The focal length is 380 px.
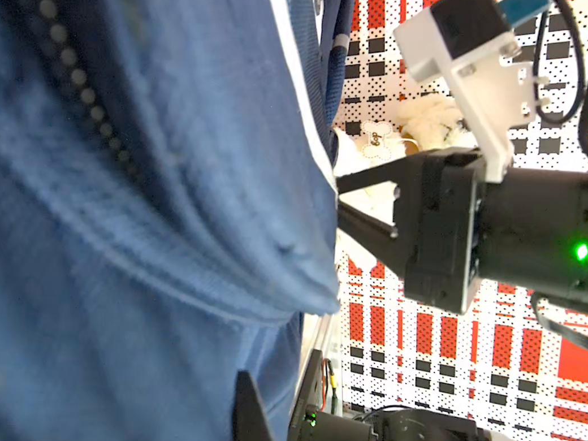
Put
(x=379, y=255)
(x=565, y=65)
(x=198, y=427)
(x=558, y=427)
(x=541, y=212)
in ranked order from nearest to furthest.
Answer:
(x=198, y=427), (x=541, y=212), (x=379, y=255), (x=565, y=65), (x=558, y=427)

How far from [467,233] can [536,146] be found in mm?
439

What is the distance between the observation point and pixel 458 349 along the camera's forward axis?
2.242ft

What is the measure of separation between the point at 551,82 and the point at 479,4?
0.401 meters

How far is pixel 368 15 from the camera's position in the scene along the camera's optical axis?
0.552m

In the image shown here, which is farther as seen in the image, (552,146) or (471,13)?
(552,146)

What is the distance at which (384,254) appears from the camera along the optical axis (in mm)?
244

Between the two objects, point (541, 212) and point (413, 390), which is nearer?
point (541, 212)

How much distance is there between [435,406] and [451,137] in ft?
1.472

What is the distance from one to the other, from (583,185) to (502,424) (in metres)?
0.614

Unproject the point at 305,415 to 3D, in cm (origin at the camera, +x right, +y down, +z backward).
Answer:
(0.5, 16.9, -38.7)

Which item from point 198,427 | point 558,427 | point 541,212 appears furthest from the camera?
point 558,427

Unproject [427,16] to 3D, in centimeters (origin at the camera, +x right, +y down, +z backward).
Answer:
(7.0, -10.4, -21.8)

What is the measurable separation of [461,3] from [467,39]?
0.019m

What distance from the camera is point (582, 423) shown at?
2.220 feet

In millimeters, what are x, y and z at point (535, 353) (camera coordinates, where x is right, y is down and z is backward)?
(329, 171, -657)

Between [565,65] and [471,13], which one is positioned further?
[565,65]

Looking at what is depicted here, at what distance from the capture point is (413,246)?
223 mm

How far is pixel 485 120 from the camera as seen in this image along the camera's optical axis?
214 mm

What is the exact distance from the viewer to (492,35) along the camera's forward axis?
20.6 cm

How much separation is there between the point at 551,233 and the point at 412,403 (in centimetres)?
60.7

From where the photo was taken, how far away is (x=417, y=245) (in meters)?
0.220

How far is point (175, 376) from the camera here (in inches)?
3.60
